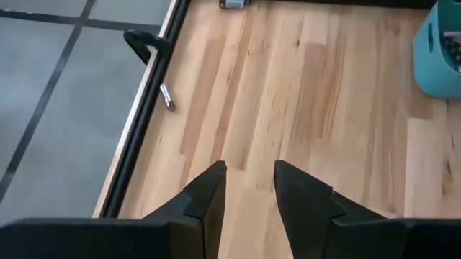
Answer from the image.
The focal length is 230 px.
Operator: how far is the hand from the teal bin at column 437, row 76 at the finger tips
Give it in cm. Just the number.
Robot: 34.4
